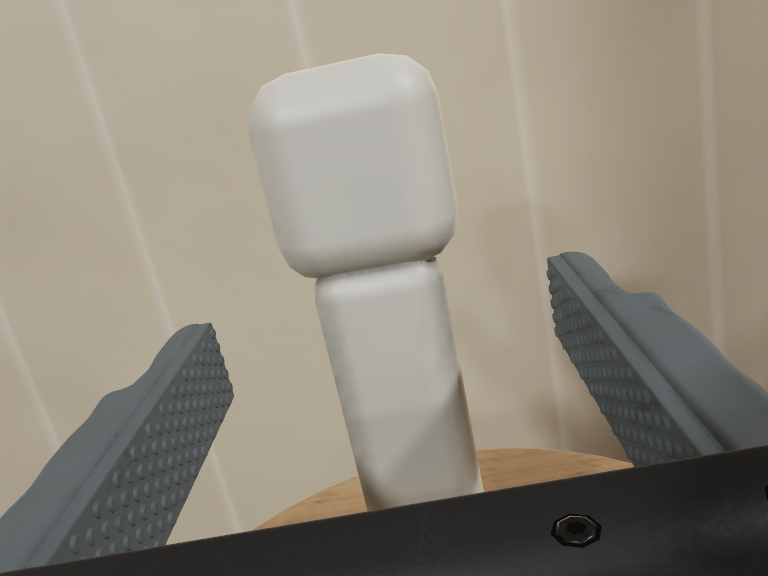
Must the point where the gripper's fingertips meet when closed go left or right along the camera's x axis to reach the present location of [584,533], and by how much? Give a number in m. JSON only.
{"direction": "right", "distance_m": 0.019}

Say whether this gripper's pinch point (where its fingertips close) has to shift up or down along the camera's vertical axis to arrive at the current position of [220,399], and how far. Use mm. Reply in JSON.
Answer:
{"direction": "down", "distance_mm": 19}

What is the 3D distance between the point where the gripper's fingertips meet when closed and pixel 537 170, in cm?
30.8

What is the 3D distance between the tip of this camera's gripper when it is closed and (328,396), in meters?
0.345

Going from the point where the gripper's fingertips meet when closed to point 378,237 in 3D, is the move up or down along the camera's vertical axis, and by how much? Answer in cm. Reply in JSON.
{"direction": "up", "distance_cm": 2.4}

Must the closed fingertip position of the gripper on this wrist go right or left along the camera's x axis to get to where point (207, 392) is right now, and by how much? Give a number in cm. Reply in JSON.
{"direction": "left", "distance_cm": 4.5}

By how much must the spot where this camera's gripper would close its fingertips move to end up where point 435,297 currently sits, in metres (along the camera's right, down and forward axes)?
(0.013, -0.009, -0.011)

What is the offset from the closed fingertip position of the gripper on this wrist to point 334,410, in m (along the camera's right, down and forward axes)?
(-0.039, 0.085, 0.338)

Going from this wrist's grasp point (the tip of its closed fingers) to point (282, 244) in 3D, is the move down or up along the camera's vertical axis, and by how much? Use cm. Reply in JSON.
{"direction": "up", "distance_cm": 2.3}

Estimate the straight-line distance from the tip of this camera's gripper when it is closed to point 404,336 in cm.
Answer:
1.1

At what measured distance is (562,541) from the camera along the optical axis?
6.4cm

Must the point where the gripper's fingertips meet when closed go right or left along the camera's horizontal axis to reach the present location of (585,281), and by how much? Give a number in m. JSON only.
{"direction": "right", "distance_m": 0.047}

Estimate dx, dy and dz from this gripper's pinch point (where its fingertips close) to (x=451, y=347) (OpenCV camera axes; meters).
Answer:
(0.018, 0.005, -0.005)

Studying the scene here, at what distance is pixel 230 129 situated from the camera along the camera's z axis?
45.3cm

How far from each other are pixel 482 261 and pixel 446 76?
0.131 m

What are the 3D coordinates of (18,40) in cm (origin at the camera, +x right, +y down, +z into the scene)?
(-24.0, -16.2, 43.6)

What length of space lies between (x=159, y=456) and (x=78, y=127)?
383mm

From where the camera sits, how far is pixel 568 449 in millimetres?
532

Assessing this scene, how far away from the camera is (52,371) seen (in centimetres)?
51.6

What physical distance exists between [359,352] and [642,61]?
35.3 centimetres
